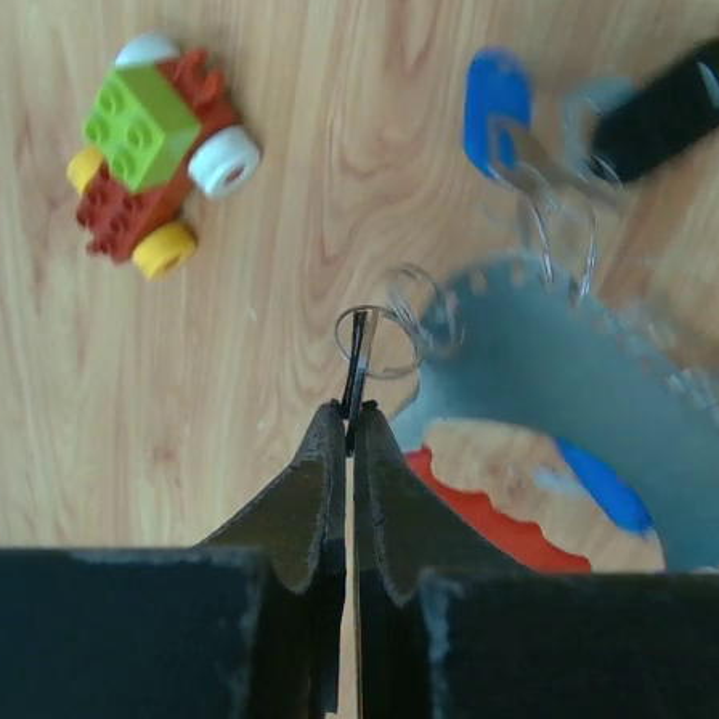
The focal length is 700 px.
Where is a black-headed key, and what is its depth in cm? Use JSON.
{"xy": [670, 106], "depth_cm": 18.3}
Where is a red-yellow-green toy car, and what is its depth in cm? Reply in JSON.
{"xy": [148, 150], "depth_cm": 24.6}
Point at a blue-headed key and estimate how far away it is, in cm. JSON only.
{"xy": [495, 108], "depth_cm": 21.3}
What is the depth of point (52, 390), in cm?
46.7
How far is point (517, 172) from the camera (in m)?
0.221
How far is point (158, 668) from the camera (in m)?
0.031
